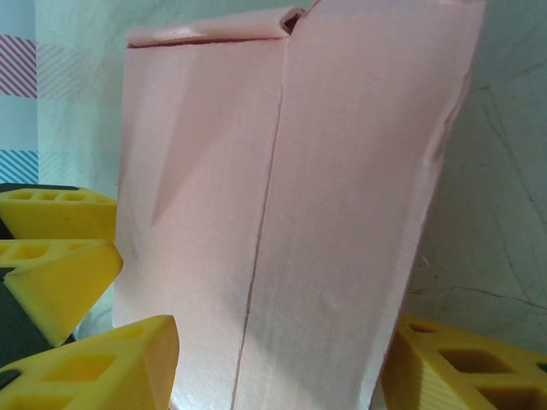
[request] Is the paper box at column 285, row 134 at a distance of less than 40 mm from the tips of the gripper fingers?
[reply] No.
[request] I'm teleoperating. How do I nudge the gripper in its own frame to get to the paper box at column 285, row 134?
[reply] 2 mm right; 52 mm up; 15 mm forward.
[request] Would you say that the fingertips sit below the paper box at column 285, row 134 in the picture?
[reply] Yes.
